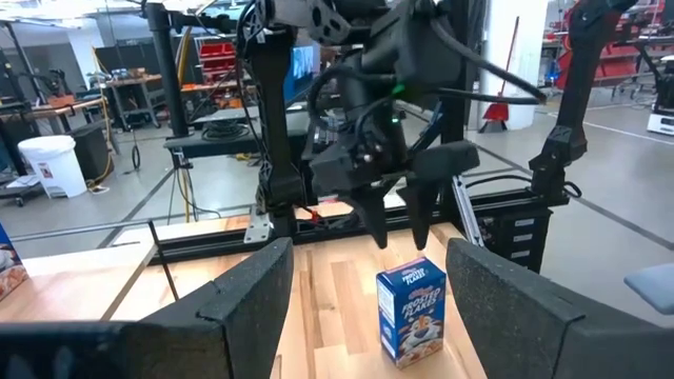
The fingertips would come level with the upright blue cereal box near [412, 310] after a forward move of 226 mm.
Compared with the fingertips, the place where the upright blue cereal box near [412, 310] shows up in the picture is lower.
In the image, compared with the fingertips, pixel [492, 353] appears lower.
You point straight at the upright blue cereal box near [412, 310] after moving 72 mm right and 205 mm down.
